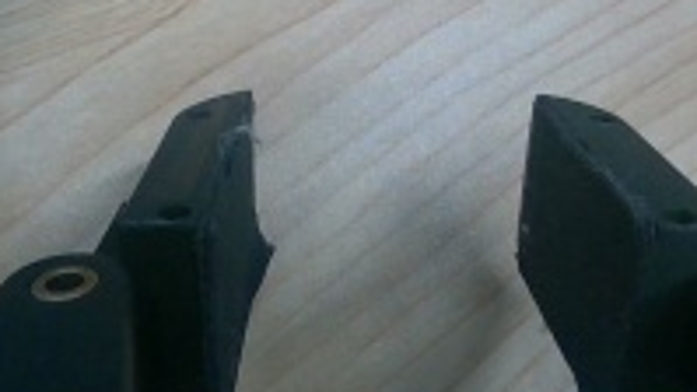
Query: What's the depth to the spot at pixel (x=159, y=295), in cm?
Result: 7.4 cm.
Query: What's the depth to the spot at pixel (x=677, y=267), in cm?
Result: 7.2 cm.
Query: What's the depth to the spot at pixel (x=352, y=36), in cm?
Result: 13.1 cm.
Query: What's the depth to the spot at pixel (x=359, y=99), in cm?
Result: 12.6 cm.
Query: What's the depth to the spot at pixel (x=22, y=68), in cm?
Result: 12.1 cm.
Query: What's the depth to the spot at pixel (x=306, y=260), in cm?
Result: 11.3 cm.
